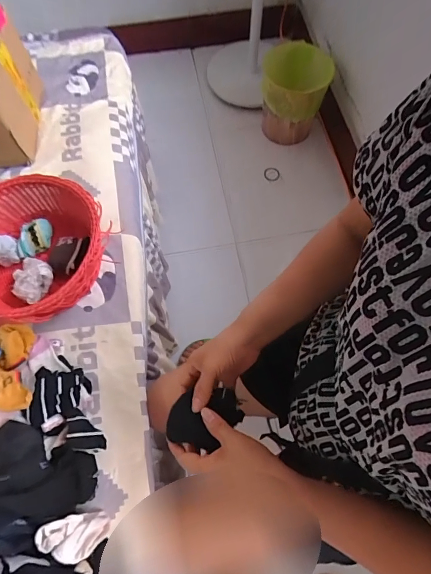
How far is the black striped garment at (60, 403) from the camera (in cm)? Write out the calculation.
Edges: (70, 366), (70, 448)
Physical size ≈ 12.5 cm
Apparent size = 448 − 366 = 82 px
Focal length ≈ 370 px
Distance from the camera = focal length × physical size ÷ apparent size = 370 × 12.5 ÷ 82 = 56.4 cm
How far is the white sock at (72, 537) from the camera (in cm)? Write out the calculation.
Edges: (37, 549), (110, 522)
Physical size ≈ 10.9 cm
Apparent size = √((110 − 37)² + (549 − 522)²) = 78 px
Distance from the camera = focal length × physical size ÷ apparent size = 370 × 10.9 ÷ 78 = 51.7 cm
